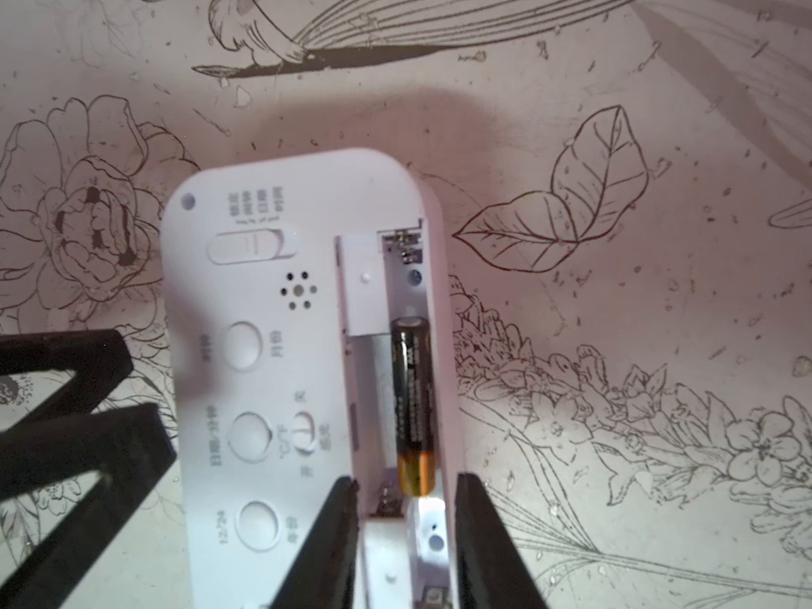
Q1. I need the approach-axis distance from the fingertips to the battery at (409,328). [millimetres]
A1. 27 millimetres.

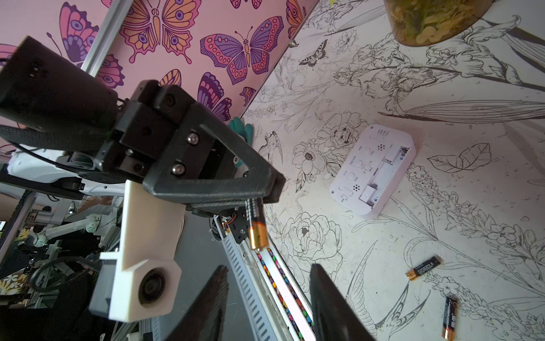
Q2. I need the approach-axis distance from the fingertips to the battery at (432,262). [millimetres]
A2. 113 millimetres.

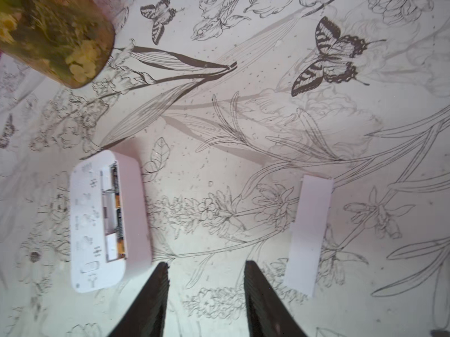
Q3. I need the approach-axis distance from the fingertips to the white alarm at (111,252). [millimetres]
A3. 74 millimetres.

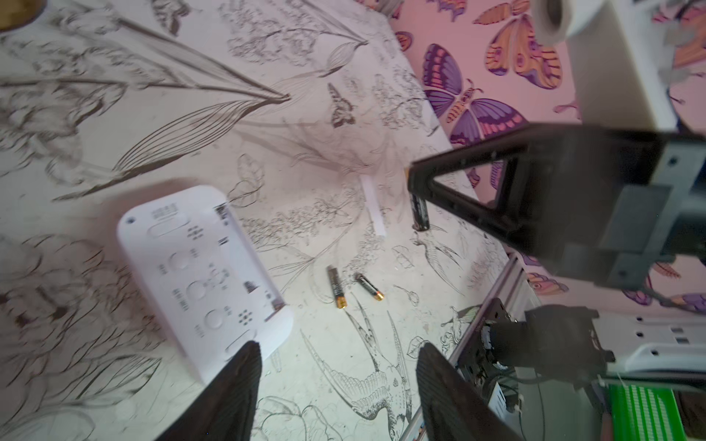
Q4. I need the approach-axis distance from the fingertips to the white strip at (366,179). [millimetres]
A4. 320 millimetres.

